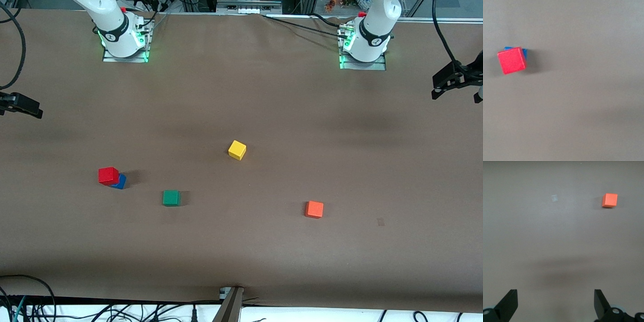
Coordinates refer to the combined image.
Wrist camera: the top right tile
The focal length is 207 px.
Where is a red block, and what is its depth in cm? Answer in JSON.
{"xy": [511, 60], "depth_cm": 44.1}
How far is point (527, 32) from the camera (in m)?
0.517
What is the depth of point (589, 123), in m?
0.574
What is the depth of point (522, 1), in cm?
50.0
